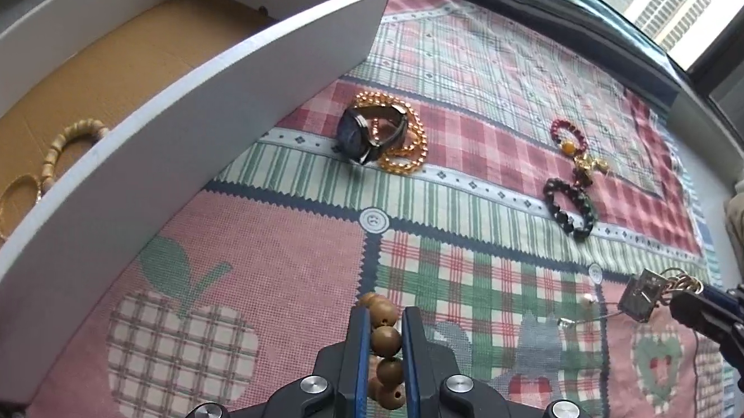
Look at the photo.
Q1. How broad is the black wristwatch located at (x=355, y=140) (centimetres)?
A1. 6.1cm

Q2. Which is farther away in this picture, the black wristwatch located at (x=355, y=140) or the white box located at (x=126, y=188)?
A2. the black wristwatch

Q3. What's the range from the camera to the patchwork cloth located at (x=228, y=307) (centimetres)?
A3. 20.9cm

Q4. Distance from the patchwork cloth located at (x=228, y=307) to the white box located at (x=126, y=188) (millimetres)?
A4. 101mm

